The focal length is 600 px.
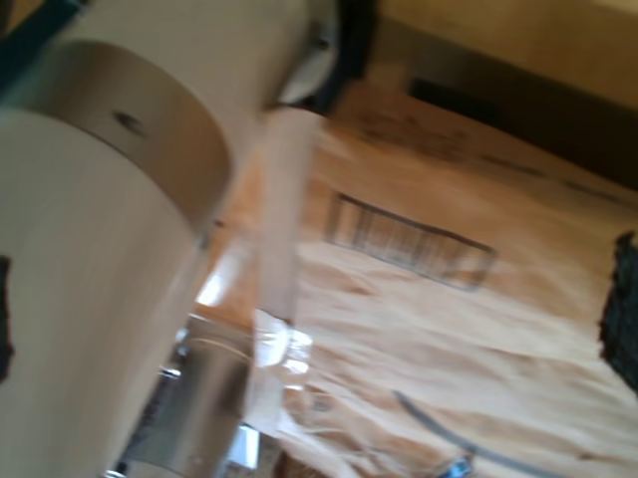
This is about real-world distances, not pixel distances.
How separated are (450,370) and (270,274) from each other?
0.147m

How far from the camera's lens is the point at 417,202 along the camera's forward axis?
269 mm

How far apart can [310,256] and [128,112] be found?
152 mm

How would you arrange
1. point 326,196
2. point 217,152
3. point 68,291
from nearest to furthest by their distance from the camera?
1. point 68,291
2. point 217,152
3. point 326,196

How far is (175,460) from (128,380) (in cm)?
51.9

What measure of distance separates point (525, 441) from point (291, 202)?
12.29 inches

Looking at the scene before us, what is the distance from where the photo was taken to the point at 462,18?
0.992 ft

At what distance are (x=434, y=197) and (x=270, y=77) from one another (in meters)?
0.089

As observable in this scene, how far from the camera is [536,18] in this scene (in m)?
0.289

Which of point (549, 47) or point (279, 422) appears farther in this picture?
point (279, 422)

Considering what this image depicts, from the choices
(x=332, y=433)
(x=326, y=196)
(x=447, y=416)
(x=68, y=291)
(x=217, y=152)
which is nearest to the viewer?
(x=68, y=291)

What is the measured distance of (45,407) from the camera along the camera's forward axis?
6.49 inches

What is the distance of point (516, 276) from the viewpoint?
0.919ft

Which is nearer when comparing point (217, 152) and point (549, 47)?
point (217, 152)

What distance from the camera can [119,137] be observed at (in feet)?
0.675

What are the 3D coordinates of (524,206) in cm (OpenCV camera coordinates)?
(8.7, -1.5, 25.4)

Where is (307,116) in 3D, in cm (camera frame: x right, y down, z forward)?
(-0.4, -5.5, 26.4)

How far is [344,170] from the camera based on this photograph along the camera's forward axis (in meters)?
0.271

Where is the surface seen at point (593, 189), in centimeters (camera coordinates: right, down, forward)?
(11.4, -2.2, 25.1)

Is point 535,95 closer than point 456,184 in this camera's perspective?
No

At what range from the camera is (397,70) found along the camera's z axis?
1.116 feet

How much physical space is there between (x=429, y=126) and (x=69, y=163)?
0.147 m

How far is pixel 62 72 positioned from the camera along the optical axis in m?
0.220
